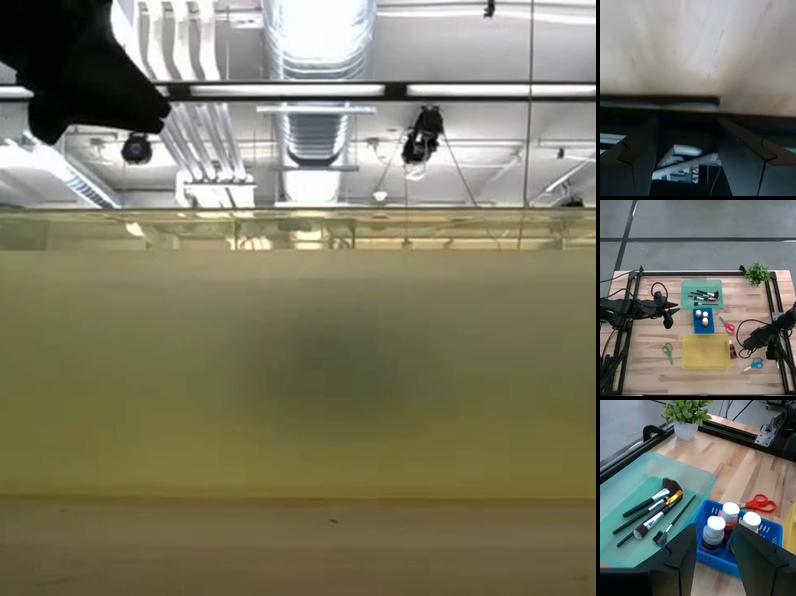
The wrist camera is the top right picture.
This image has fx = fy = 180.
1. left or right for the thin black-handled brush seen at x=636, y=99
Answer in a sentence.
For alignment with the thin black-handled brush seen at x=636, y=99, the direction of travel is left.
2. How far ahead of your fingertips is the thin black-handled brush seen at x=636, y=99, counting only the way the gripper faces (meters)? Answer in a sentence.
The approach-axis offset between the TCP and the thin black-handled brush seen at x=636, y=99 is 0.015 m.
